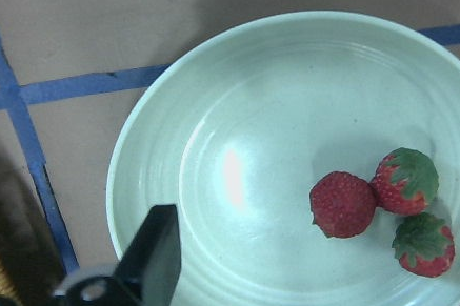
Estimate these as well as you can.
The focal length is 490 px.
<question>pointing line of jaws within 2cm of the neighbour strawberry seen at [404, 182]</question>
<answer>No</answer>
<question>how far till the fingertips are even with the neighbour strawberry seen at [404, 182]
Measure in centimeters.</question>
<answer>The neighbour strawberry seen at [404, 182]: 6.9cm.</answer>
